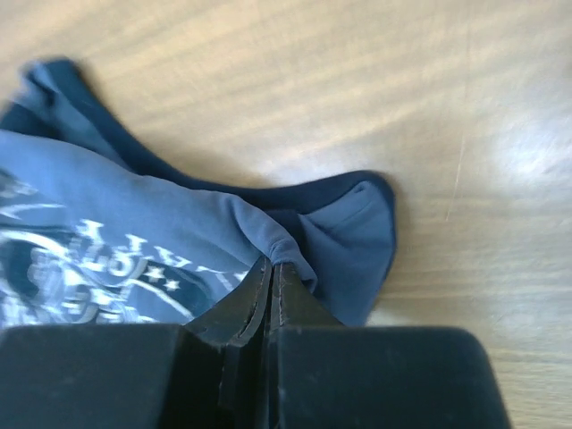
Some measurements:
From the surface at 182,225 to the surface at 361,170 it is 9 cm.
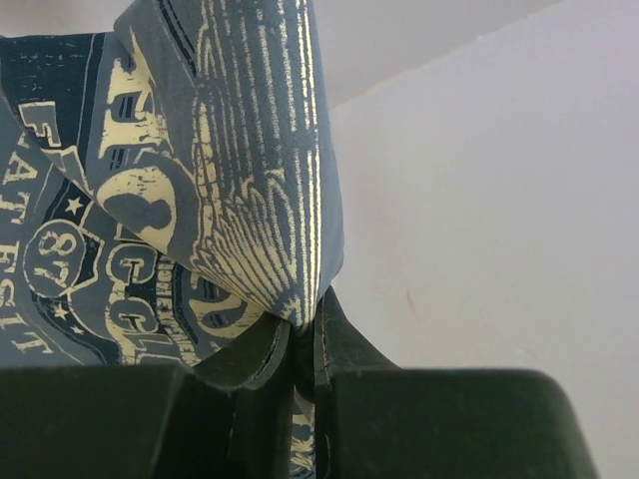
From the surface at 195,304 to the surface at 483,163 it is 33 cm.
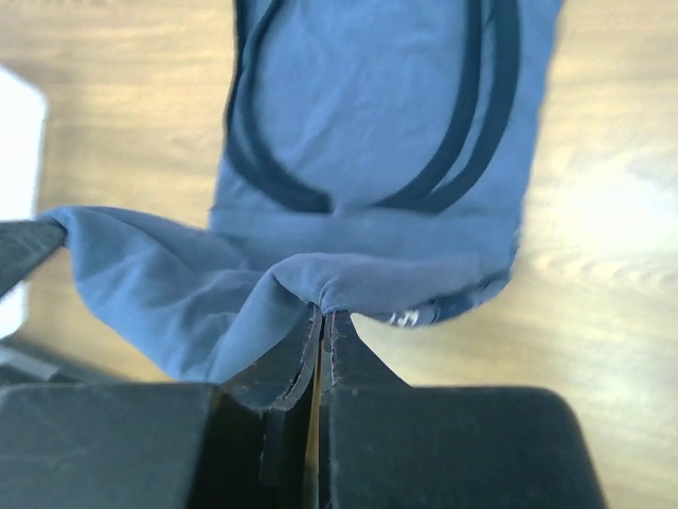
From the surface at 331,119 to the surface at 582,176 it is 19 cm.
